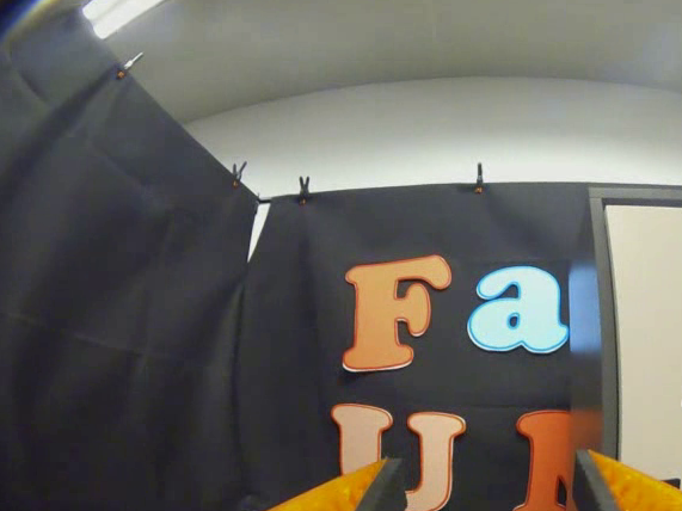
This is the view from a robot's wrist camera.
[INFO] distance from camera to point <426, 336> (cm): 72.0
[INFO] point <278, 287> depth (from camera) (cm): 86.1
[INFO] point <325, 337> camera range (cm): 82.8
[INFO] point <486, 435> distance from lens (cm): 58.0
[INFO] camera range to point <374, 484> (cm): 11.4
